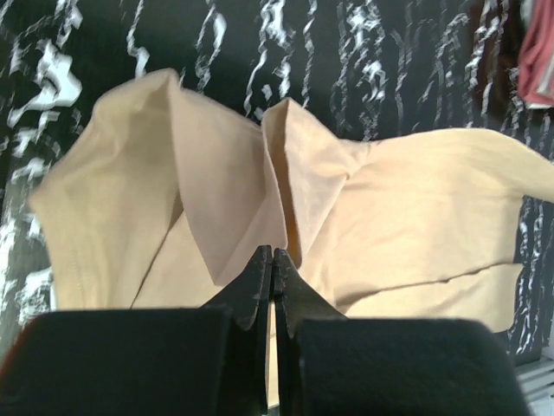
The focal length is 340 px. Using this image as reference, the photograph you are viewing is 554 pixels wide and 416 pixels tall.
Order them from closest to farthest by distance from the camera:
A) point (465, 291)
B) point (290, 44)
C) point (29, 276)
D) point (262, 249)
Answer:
point (262, 249)
point (29, 276)
point (290, 44)
point (465, 291)

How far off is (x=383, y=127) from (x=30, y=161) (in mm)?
338

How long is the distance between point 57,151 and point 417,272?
1.366ft

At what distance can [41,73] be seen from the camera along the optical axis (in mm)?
225

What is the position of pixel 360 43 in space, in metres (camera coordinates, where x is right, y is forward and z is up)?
(0.088, 0.360, 0.180)

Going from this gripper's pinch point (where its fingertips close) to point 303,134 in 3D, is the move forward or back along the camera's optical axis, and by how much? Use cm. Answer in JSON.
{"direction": "forward", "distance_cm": 12.8}

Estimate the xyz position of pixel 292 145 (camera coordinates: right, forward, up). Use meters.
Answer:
(0.011, 0.268, 0.052)

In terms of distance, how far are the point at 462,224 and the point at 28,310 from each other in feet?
1.668

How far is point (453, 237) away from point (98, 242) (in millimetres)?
443

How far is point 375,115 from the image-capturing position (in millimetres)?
380

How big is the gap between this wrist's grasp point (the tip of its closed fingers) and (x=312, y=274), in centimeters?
20.7

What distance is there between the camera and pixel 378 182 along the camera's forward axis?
1.279 ft

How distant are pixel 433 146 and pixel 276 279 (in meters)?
0.380

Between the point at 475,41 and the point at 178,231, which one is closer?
the point at 178,231

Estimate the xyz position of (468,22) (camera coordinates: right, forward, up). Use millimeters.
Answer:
(257, 450, 255)

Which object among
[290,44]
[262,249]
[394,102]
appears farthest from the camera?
[394,102]

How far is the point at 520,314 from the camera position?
0.606m

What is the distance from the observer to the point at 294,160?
0.267m

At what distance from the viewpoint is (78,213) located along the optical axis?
0.798ft

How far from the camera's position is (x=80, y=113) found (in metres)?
0.238

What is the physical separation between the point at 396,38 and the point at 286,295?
393 millimetres

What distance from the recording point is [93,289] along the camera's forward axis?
25.3 centimetres

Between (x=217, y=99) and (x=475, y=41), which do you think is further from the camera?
(x=475, y=41)

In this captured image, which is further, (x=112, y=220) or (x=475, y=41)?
(x=475, y=41)

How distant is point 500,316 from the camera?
0.566 m

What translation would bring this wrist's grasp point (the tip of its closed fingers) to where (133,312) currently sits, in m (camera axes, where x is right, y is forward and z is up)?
(-0.013, -0.115, 0.009)

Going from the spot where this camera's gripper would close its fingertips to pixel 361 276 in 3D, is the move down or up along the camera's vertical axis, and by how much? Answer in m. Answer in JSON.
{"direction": "down", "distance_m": 0.057}
